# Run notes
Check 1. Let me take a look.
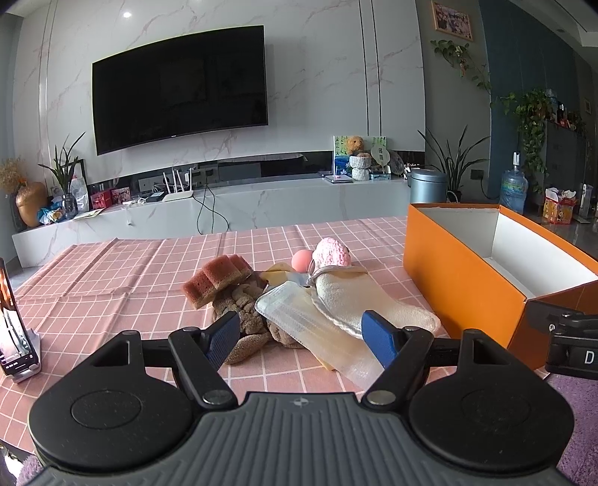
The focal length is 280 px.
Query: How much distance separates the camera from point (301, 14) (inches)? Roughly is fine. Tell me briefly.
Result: Maybe 54 in.
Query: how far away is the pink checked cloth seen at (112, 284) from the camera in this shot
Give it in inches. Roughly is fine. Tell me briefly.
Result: Around 18 in.
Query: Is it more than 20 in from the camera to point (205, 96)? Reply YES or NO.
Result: YES
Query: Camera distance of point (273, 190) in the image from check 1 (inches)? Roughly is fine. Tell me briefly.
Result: Maybe 64 in.
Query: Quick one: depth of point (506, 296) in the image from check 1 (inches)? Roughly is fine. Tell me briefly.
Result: Somewhere near 8 in.
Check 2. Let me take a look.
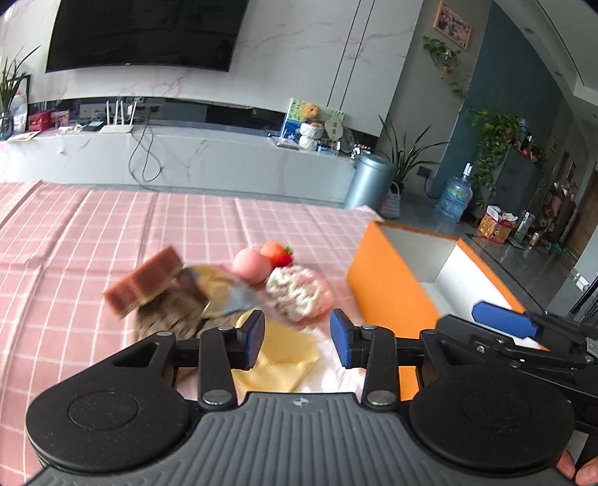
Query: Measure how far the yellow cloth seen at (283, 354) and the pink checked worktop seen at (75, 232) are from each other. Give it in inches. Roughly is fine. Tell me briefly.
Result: Approximately 16 in.
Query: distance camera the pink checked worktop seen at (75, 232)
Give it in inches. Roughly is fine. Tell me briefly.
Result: 14 in from the camera.
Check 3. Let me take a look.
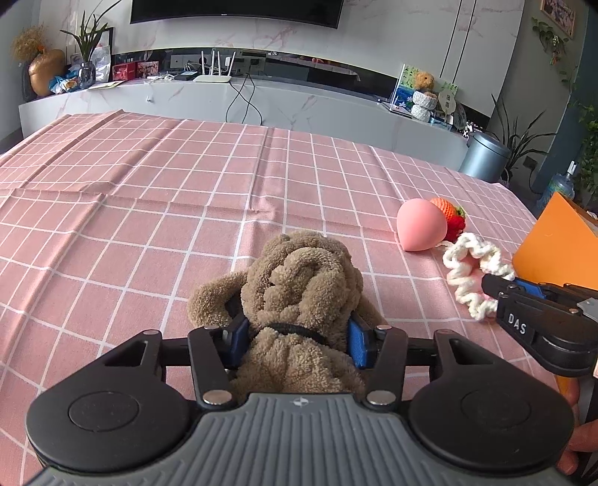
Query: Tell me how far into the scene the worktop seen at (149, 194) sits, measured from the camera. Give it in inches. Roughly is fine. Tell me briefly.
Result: About 10 in.
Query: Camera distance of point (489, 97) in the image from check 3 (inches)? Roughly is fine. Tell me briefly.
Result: Looks like 52 in.
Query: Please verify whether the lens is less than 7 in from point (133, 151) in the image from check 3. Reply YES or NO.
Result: NO
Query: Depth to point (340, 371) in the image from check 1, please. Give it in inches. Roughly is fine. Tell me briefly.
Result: 10 in.
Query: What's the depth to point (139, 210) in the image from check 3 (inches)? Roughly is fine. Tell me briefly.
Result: About 9 in from the camera.
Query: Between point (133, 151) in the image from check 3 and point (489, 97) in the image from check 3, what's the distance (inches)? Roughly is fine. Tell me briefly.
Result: Somewhere around 79 in.
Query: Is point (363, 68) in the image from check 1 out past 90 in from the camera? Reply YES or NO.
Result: NO
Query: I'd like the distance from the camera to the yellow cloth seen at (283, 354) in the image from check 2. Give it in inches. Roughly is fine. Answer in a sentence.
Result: It's 11 in away.
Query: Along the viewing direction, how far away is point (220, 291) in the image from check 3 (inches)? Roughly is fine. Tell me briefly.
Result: Estimated at 6 in.
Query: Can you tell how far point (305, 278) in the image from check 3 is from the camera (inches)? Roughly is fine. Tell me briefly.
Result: 5 in.
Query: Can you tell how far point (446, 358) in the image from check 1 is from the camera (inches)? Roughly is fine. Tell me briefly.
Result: 3 in.
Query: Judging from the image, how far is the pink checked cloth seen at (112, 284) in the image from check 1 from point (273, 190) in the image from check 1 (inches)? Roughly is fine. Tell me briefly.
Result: About 49 in apart.
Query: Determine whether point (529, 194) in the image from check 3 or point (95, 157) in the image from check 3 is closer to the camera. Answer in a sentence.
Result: Point (95, 157) in the image from check 3 sits closer.
